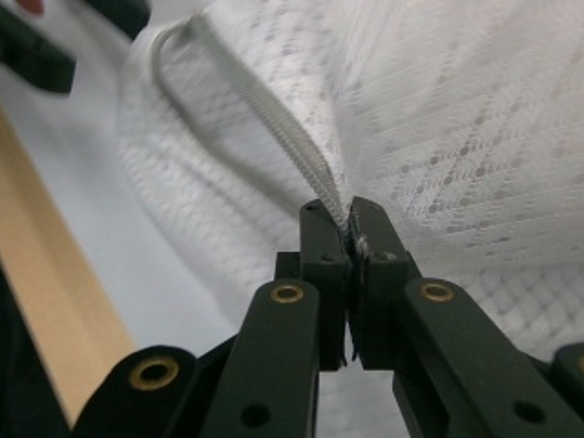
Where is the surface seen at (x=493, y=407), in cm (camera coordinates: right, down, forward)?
(2.4, 2.2, 4.5)

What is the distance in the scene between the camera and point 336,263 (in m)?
0.078

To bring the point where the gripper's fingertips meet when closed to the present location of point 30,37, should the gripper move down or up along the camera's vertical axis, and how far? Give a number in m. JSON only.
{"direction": "up", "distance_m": 0.074}

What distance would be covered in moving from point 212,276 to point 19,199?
151mm

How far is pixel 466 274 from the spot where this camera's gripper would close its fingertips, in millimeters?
66

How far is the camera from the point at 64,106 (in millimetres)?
247

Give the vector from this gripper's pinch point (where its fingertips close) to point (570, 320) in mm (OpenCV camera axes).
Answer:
(79, 28, 17)

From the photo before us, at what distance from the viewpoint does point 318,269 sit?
0.078 metres

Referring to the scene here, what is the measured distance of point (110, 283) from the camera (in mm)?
186

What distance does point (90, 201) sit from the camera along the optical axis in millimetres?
210

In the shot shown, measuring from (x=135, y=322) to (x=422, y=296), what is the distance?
0.144m

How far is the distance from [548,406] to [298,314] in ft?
0.118

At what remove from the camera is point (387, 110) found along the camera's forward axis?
171 mm

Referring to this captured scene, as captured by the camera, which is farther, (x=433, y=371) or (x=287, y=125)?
(x=287, y=125)

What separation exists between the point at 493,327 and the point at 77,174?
0.727 feet

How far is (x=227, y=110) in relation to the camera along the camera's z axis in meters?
0.187

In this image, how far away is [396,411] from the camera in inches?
5.23

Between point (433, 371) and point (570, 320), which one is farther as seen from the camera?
point (570, 320)

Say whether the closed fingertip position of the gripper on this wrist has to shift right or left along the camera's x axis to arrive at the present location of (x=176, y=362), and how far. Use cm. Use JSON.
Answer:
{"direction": "left", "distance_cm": 3.2}

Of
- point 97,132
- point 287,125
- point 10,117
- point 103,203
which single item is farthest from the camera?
point 10,117

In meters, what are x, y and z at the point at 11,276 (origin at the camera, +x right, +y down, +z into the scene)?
(-0.153, 0.031, 0.225)

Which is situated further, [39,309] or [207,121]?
[39,309]

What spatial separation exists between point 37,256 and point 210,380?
206mm

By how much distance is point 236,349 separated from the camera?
0.190 ft

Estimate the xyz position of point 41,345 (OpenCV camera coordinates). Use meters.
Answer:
(-0.123, 0.063, 0.202)

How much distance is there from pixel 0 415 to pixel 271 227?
18.1 centimetres

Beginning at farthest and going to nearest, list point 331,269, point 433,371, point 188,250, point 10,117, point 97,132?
point 10,117
point 97,132
point 188,250
point 331,269
point 433,371
